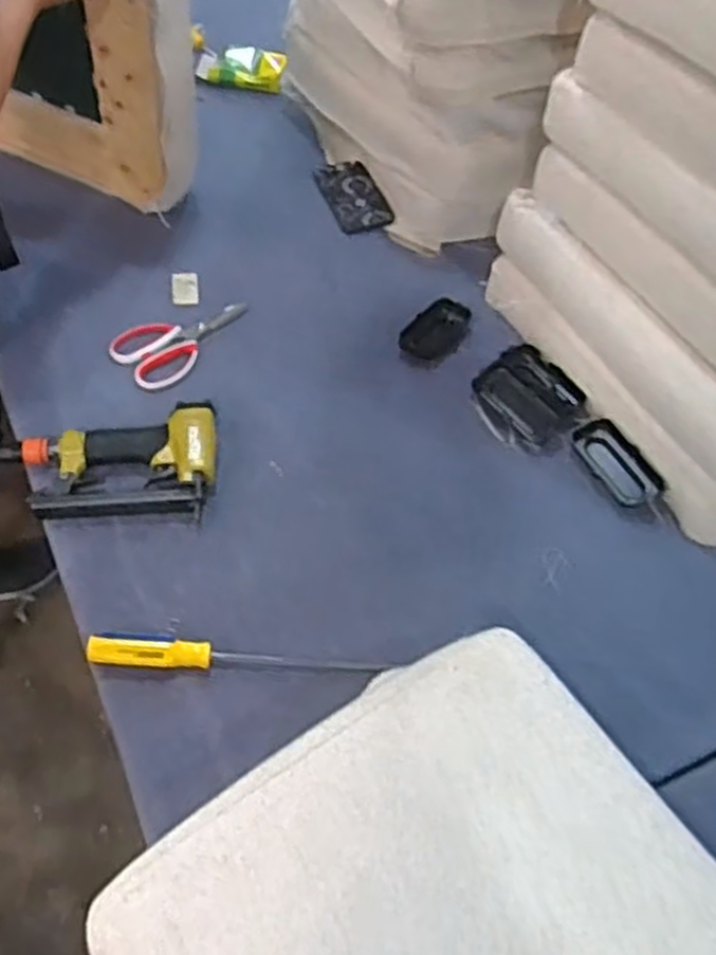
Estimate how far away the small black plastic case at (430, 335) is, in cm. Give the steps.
Opposite edges: (463, 304), (409, 360)
True size across the view ≈ 10.2 cm
Size in pixels = sqrt((463 - 409)^2 + (360 - 304)^2) = 78 px
Focal length ≈ 840 px
Depth = focal length * true size / size in pixels = 840 * 10.2 / 78 = 109.8 cm
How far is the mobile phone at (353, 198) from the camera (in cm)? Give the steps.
Opposite edges: (334, 163), (372, 232)
True size across the view ≈ 12.2 cm
Size in pixels = sqrt((372 - 334)^2 + (232 - 163)^2) = 79 px
Depth = focal length * true size / size in pixels = 840 * 12.2 / 79 = 129.7 cm
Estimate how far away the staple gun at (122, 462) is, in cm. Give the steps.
Opposite edges: (30, 466), (218, 460)
True size across the view ≈ 21.0 cm
Size in pixels = sqrt((218 - 30)^2 + (466 - 460)^2) = 188 px
Depth = focal length * true size / size in pixels = 840 * 21.0 / 188 = 93.8 cm
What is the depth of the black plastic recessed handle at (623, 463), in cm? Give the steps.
Opposite edges: (581, 425), (652, 505)
True size across the view ≈ 12.0 cm
Size in pixels = sqrt((652 - 581)^2 + (505 - 425)^2) = 107 px
Depth = focal length * true size / size in pixels = 840 * 12.0 / 107 = 94.2 cm
